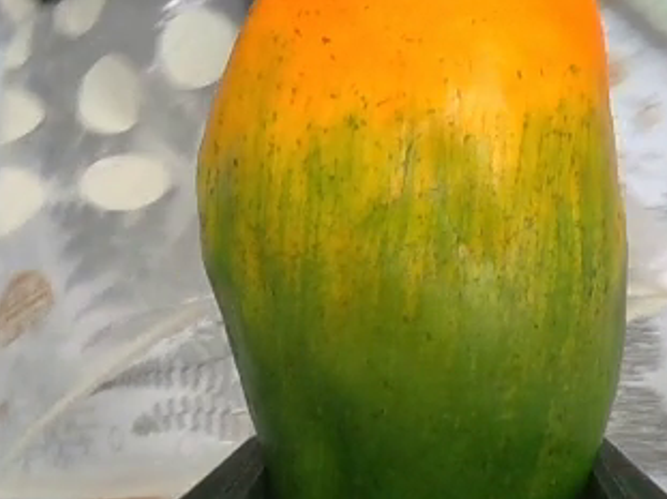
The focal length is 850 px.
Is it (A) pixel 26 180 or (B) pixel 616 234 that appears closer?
(B) pixel 616 234

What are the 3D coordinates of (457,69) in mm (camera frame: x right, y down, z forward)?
(15, -21, 100)

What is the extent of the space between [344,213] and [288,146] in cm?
1.1

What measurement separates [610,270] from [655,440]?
0.227 m

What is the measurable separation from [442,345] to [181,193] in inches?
10.68

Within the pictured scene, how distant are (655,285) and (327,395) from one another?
26.3 cm

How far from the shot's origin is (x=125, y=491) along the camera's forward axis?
31.2 centimetres

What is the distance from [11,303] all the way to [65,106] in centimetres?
8.8

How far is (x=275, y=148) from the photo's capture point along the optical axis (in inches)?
4.09

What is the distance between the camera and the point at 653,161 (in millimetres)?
357

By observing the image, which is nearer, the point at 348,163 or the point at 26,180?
the point at 348,163

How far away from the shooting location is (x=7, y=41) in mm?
393

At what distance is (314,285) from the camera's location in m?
0.103

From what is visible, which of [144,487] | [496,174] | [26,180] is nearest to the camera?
[496,174]

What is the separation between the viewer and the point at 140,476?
1.029 ft

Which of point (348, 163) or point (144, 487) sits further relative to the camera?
point (144, 487)

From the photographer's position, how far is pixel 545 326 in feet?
0.340

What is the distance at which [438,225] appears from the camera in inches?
3.89

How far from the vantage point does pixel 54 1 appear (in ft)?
1.233

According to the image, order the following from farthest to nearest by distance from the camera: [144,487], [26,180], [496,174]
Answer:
[26,180] → [144,487] → [496,174]

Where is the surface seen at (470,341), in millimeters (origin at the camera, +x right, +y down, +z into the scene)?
(17, 11, 101)

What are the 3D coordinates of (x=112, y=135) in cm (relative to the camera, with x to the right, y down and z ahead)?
(-9.0, -4.6, 36.8)
